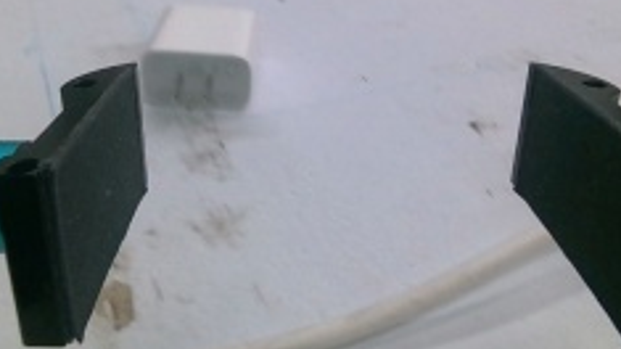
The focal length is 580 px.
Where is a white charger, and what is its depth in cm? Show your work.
Pixel: (196, 64)
Edges: (144, 54), (249, 59)
Span in the image = sqrt((249 - 144)^2 + (59 - 54)^2) = 105 px
True span: about 4.5 cm
Distance = focal length * true span / span in the image = 580 * 4.5 / 105 = 24.9 cm
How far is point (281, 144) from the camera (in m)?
0.24
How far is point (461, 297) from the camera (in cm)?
17.8
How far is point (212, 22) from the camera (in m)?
0.27
